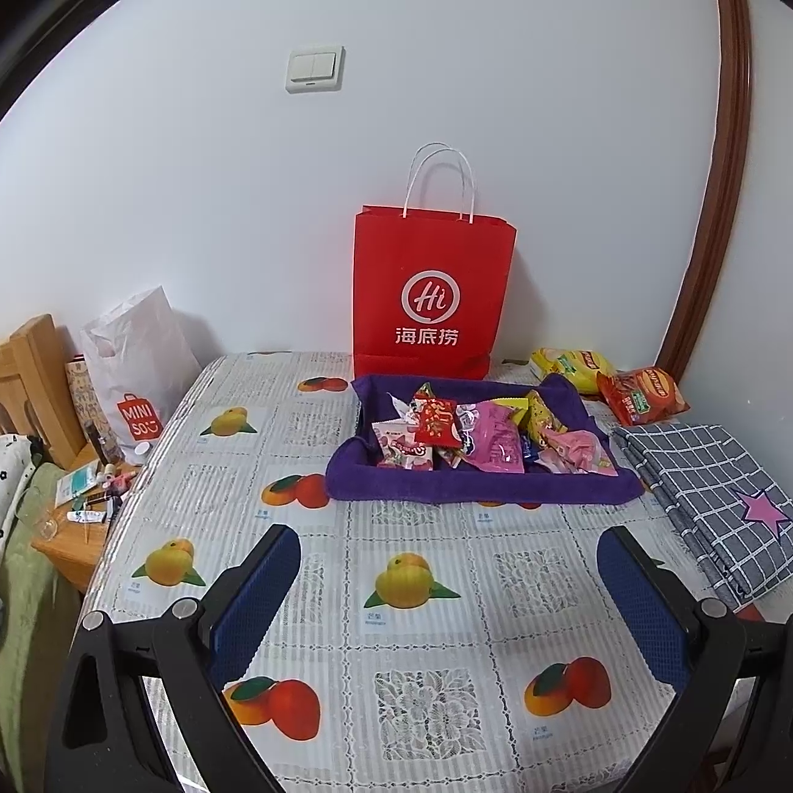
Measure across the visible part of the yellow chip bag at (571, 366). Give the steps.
Real size ≈ 12.8 cm
Endpoints: (532, 352), (596, 376)
Size in pixels = √((596 - 532)² + (376 - 352)²) = 68 px
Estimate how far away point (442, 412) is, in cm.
45.3
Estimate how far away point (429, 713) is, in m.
0.23
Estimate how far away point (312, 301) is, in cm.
61.5
